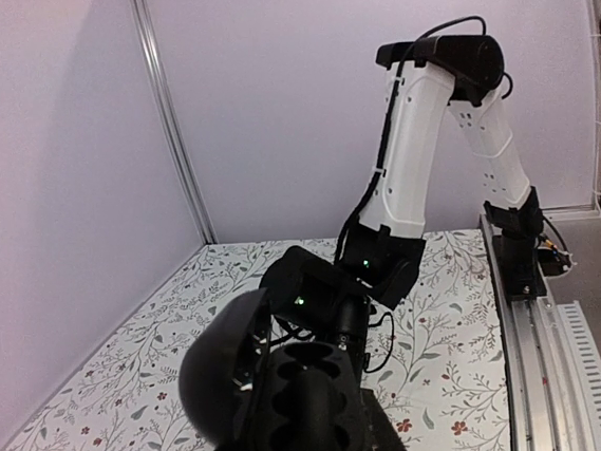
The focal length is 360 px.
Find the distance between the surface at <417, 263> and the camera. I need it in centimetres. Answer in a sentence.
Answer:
The z-distance from the camera to the surface at <417, 263> is 35.1 cm.
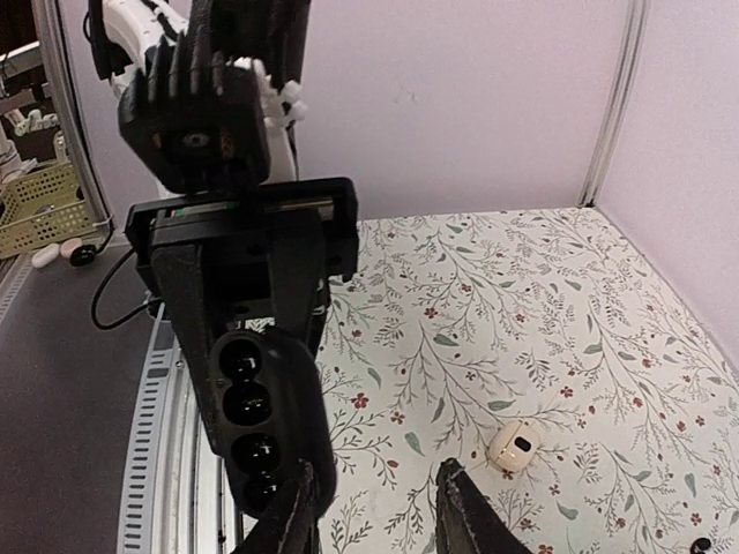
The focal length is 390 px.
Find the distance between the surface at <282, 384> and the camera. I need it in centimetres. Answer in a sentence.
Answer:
The z-distance from the camera to the surface at <282, 384> is 10.5 cm.
